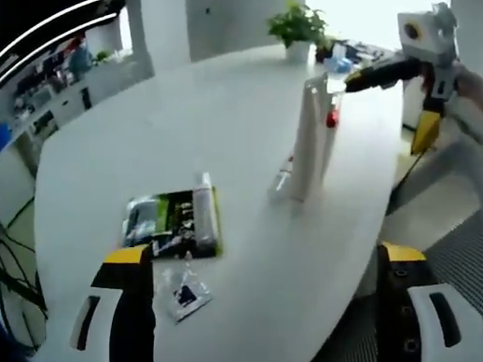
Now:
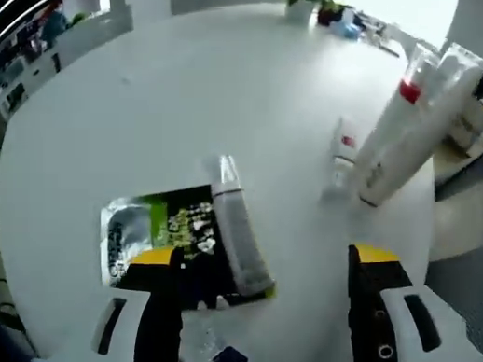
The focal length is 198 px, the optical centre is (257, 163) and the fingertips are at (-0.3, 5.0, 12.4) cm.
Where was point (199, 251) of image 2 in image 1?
[182, 226]
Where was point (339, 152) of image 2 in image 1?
[285, 167]
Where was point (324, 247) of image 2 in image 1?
[263, 227]
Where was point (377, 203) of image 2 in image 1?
[303, 199]
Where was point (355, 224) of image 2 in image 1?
[288, 213]
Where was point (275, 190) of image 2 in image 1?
[237, 192]
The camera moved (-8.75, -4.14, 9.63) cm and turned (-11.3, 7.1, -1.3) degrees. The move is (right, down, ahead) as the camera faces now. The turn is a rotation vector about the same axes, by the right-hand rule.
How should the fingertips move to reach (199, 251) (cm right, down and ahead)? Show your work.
In image 1: (182, 226)
Lens distortion: large, but it mostly cancels out here
Without the rotation = (182, 226) rotated by (11.3, -7.1, 1.3) degrees = (155, 185)
Disparity in y = 185 - 251 = -66 px
Pixels from centre = 185 - 163 = 22 px
Depth = (focal length * move down - pixels from centre * move ahead) / disparity = (198 * (-4.14) - 22 * 9.63) / (-66) = (-819.72 - 211.86) / (-66) = -1031.58 / (-66) = 15.6 cm
Right of the camera ~ -5.2 cm
Down from the camera ~ 7.7 cm
Offset = (right, down, depth) - fingertips = (-5.2, 7.7, 15.6) - (-0.3, 5.0, 12.4) = (-4.9, 2.7, 3.2) cm
Between the fingers? no
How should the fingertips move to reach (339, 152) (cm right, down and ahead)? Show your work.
In image 1: (285, 167)
Lens distortion: too large to triangulate
Depth ~ 20.2 cm
Right of the camera ~ 8.9 cm
Down from the camera ~ -1.2 cm
Offset = (right, down, depth) - fingertips = (8.9, -1.2, 20.2) - (-0.3, 5.0, 12.4) = (9.2, -6.2, 7.8) cm
Between the fingers? no
